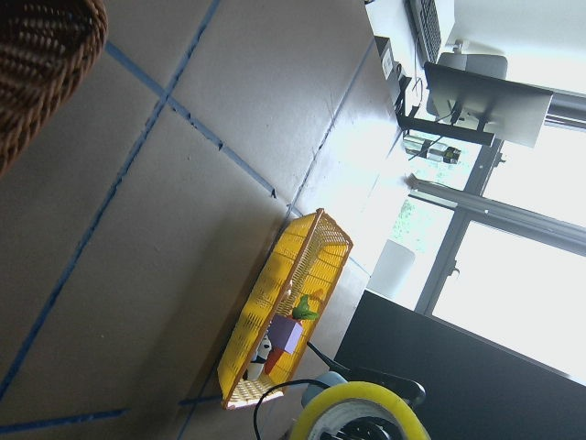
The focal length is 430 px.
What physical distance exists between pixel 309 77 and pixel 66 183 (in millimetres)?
447

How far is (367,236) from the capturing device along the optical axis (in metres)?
1.344

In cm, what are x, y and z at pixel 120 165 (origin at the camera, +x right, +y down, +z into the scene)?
(-18.4, -6.1, 45.4)

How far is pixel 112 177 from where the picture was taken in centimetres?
45.0

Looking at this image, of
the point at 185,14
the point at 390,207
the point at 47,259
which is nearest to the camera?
the point at 47,259

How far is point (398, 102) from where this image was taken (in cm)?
121.1

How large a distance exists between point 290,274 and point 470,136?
841 mm

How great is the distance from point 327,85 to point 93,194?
1.611 feet

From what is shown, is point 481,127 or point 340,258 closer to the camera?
point 340,258

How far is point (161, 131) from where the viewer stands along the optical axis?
0.486 m

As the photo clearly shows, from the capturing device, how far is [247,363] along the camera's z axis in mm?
745

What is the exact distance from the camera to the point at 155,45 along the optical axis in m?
0.440

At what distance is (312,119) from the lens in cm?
78.2

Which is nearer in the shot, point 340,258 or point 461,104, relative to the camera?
point 340,258

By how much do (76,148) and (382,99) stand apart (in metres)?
0.801

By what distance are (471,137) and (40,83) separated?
123.5 cm

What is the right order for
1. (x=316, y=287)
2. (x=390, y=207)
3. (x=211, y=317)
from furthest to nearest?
(x=390, y=207) > (x=316, y=287) > (x=211, y=317)

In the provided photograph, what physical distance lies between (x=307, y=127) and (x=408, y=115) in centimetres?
62.9

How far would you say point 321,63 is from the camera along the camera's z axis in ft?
2.431

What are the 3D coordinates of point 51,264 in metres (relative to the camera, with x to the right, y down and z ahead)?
(-0.241, 0.042, 0.423)

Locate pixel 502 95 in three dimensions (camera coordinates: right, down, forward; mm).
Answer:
(580, -352, 1182)

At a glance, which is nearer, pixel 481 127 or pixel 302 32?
pixel 302 32

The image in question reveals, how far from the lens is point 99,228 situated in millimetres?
458
